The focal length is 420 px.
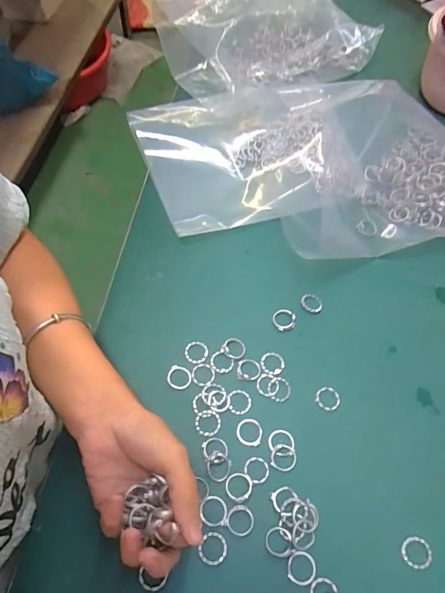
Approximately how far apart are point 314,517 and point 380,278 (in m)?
0.249

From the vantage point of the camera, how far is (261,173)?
1.714ft

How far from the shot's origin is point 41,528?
316 millimetres

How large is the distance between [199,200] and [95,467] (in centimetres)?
31.4

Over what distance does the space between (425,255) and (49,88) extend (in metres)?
1.286

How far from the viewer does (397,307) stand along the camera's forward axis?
1.434 feet

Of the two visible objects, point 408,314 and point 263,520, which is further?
point 408,314

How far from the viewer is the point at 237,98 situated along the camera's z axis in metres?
0.565

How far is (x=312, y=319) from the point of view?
42.6 centimetres

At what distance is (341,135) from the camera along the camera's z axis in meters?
0.536

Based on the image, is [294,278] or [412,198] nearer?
[294,278]

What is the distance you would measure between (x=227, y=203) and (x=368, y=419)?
0.274 metres

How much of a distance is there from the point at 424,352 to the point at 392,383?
1.94 inches

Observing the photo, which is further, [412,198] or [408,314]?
[412,198]

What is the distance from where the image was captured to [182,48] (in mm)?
551

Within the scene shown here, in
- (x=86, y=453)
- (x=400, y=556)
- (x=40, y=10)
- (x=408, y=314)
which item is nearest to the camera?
(x=86, y=453)

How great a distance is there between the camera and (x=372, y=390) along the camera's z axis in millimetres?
391

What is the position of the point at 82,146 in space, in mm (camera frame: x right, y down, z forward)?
(-530, -563, 1576)

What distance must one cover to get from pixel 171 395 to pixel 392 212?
0.330 m

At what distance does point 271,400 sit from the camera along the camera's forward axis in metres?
0.379

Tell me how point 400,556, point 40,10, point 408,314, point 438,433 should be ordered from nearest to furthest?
point 400,556 → point 438,433 → point 408,314 → point 40,10

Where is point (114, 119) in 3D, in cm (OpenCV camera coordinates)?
(-41.0, -66.6, 158.1)

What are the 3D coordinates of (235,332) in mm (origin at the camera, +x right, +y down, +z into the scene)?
(13, 37, 410)
